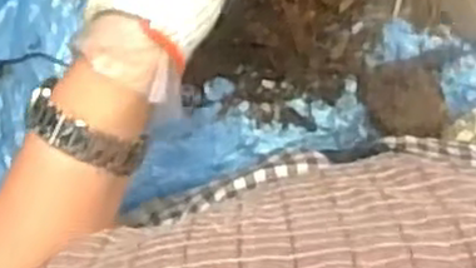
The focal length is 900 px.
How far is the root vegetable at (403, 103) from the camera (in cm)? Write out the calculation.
Edge pixels: (360, 97), (444, 97)
Physical size ≈ 5.1 cm
Apparent size = 444 - 360 = 84 px
Depth = focal length × physical size / apparent size = 900 × 5.1 / 84 = 54.6 cm
